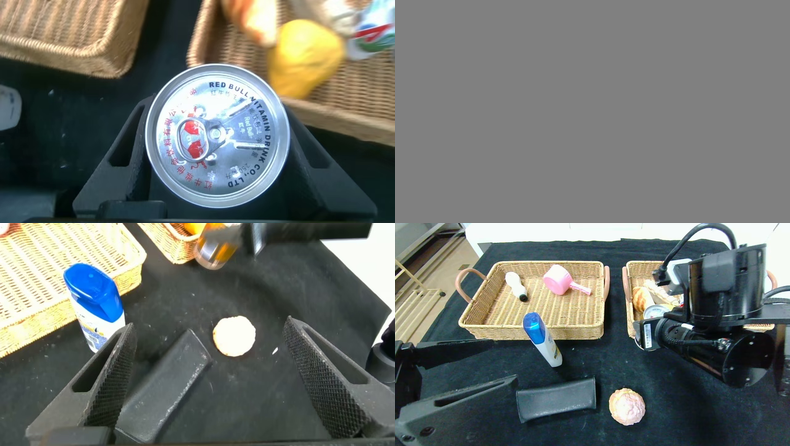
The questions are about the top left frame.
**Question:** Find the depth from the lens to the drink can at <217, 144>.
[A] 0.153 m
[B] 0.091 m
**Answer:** B

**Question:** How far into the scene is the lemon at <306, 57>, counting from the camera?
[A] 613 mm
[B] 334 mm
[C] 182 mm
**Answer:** C

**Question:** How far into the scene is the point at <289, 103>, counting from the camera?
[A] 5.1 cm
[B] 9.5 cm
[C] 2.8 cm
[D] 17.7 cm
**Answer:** D

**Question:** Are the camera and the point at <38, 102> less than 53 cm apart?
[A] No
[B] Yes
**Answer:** B

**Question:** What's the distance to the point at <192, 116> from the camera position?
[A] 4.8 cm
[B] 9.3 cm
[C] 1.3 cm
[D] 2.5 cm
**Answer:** B

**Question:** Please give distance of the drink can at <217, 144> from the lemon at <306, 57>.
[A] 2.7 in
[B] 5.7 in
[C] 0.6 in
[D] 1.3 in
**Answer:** B

